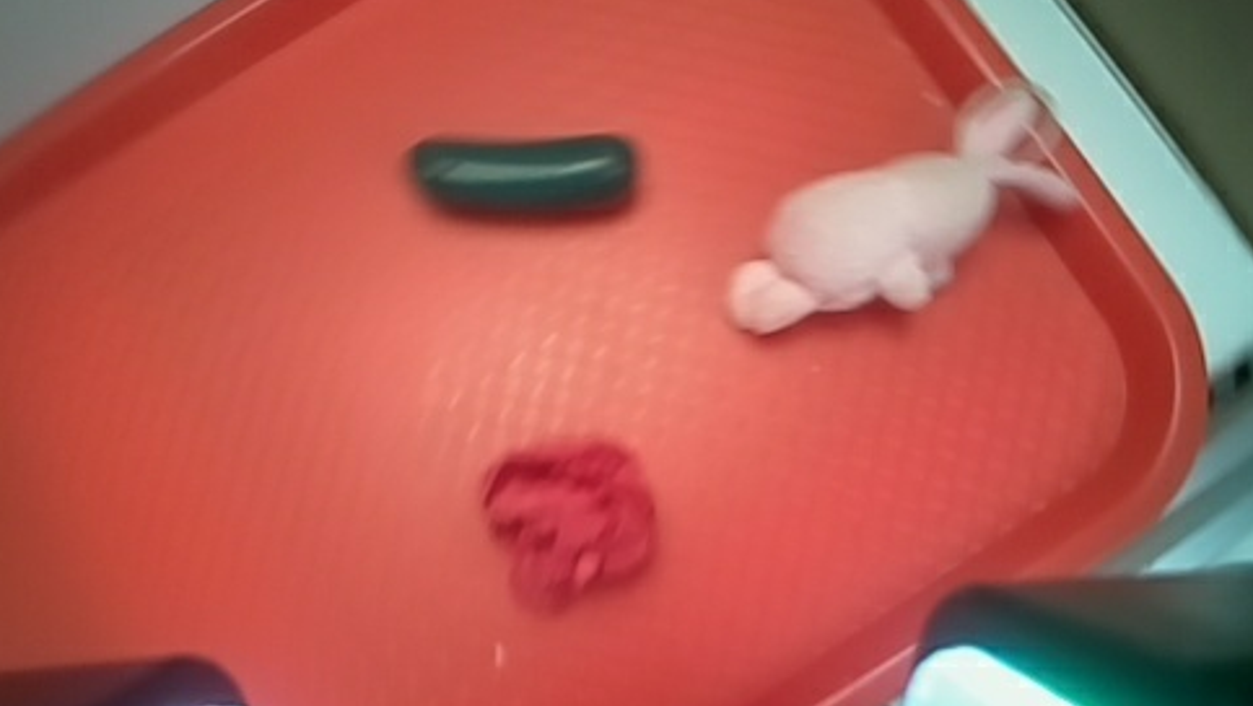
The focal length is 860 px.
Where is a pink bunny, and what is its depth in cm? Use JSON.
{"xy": [857, 240], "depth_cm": 24.1}
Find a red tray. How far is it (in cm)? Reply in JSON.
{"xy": [175, 385], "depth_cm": 27.9}
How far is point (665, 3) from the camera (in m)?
0.288
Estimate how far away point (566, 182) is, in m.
0.265
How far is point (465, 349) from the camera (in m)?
0.276
